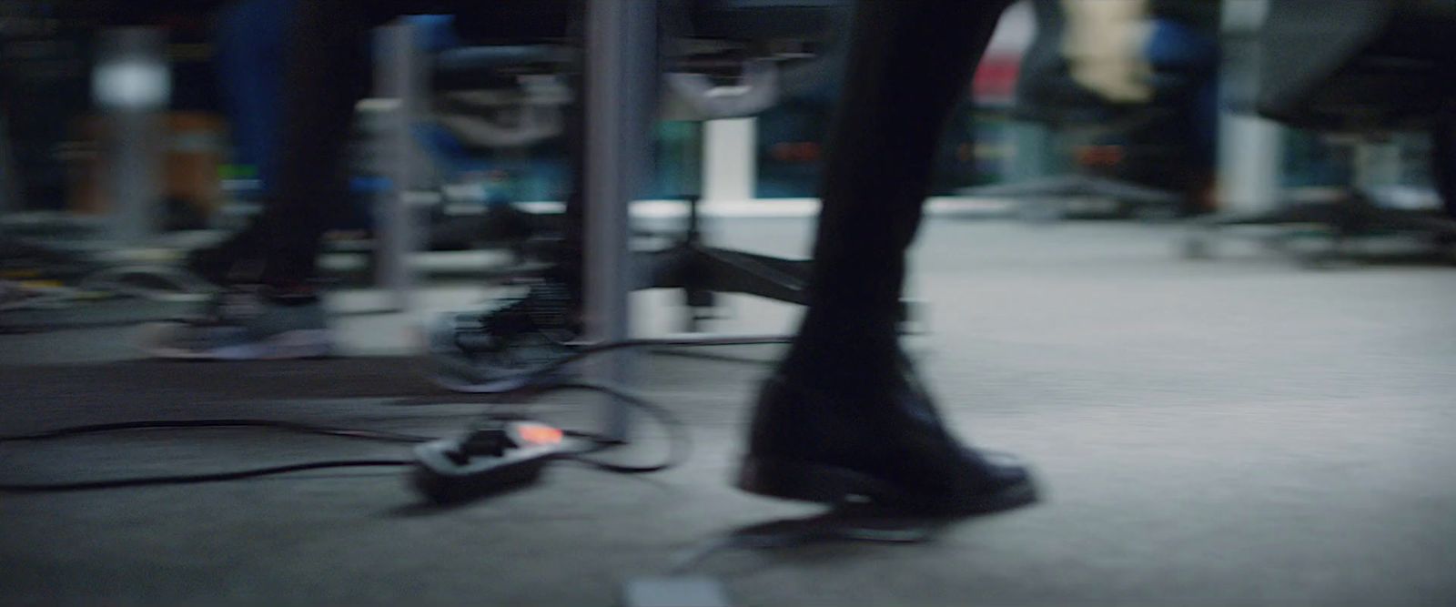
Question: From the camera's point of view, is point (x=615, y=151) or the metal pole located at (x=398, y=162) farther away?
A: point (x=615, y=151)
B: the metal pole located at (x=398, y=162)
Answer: B: the metal pole located at (x=398, y=162)

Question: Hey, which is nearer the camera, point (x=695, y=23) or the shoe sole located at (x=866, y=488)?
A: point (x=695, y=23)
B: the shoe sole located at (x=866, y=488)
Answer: B: the shoe sole located at (x=866, y=488)

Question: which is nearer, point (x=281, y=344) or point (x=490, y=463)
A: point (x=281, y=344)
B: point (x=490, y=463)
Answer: B: point (x=490, y=463)

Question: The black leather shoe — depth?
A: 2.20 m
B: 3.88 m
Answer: A: 2.20 m

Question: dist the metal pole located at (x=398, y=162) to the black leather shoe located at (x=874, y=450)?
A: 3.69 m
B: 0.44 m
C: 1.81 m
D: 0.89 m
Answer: C: 1.81 m

